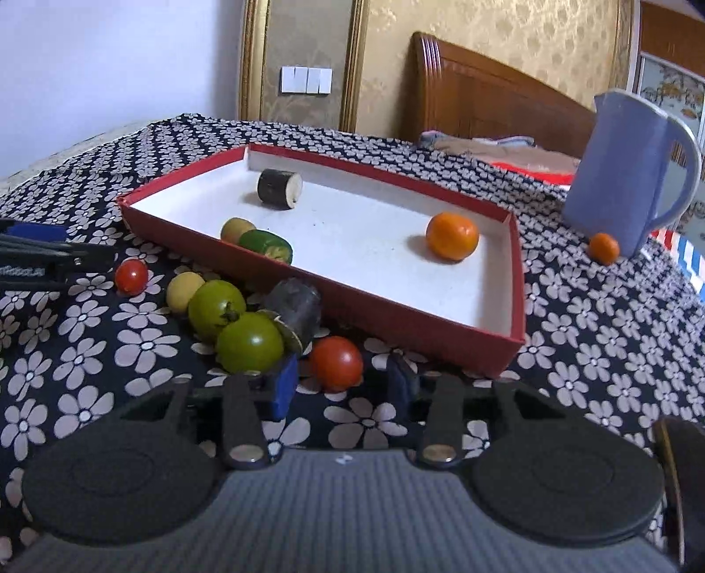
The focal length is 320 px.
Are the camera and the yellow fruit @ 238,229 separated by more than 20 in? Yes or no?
no
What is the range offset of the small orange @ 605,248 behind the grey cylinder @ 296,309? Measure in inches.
It's 5.4 in farther away.
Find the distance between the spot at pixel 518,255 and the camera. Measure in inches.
The camera is 9.0 in from the spot at pixel 518,255.
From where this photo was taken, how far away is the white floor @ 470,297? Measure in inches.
Estimated at 9.2 in.
